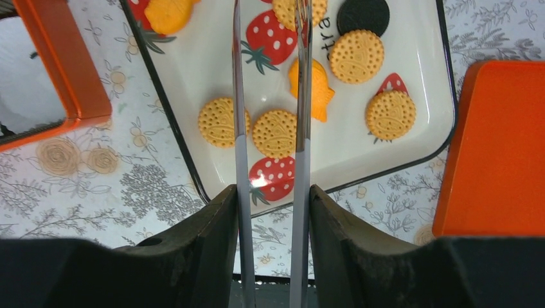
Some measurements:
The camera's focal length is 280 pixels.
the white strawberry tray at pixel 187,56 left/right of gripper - Left.
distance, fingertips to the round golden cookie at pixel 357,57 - 161 mm.
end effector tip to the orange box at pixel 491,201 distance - 302 mm.
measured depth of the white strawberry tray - 252 mm.
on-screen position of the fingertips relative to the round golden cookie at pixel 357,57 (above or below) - Below.
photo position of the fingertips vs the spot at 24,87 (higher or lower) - Lower.
